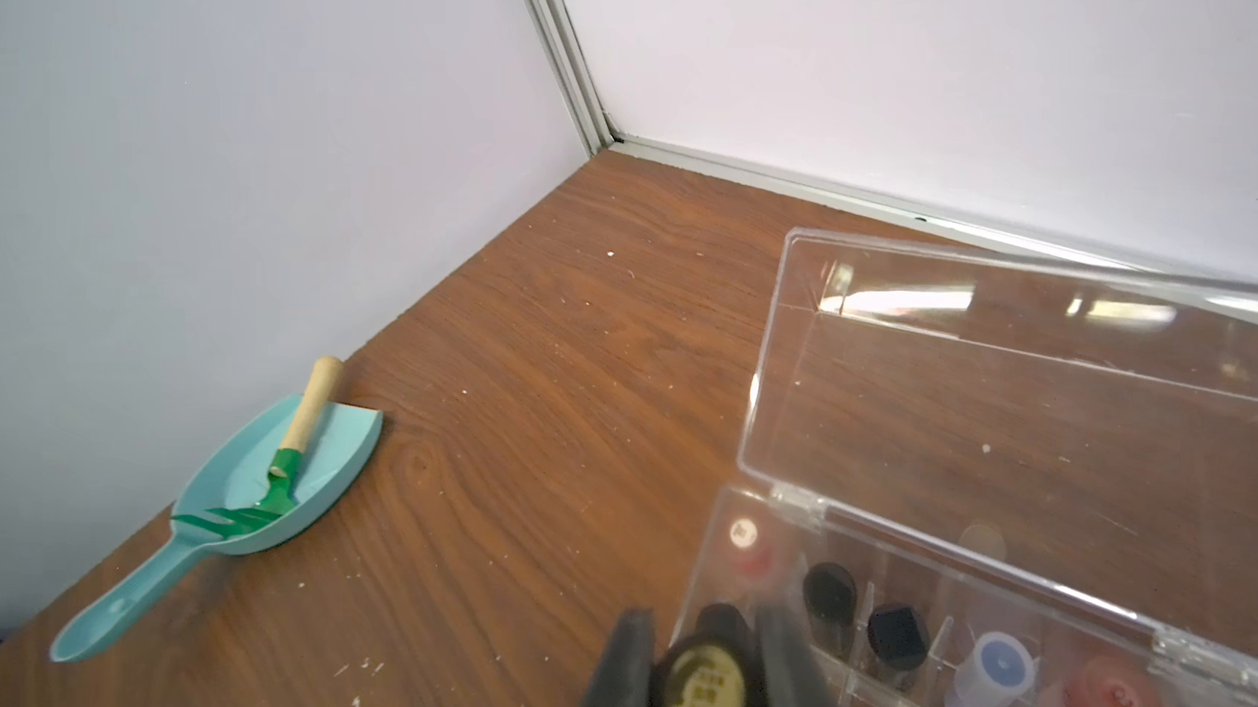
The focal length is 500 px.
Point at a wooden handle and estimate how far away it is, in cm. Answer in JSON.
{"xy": [326, 370], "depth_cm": 46.0}
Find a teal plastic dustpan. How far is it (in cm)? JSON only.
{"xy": [232, 481], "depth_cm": 42.7}
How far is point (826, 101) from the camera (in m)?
0.432
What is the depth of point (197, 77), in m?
0.385
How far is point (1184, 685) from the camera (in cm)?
14.3
